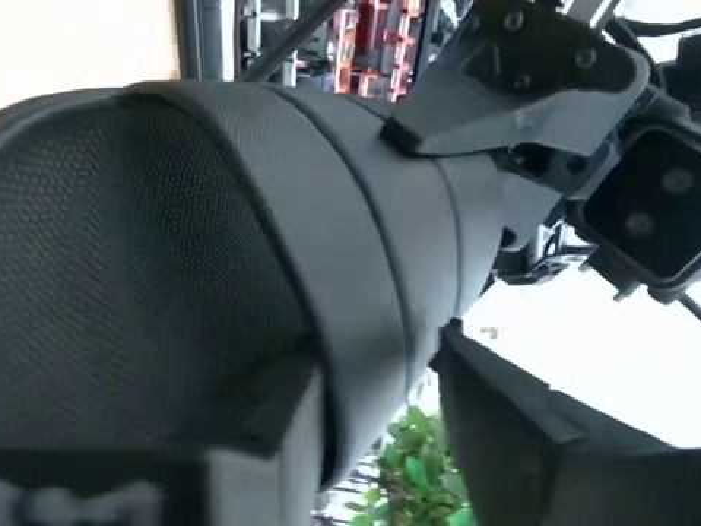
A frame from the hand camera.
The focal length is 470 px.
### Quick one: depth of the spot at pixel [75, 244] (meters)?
0.081 meters

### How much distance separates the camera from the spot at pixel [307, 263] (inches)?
3.4 inches

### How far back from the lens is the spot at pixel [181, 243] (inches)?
3.5 inches

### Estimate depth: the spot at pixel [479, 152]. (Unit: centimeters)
11.7 centimeters

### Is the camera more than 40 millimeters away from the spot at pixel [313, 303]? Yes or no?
yes

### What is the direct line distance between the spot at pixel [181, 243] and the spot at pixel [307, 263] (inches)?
1.0 inches

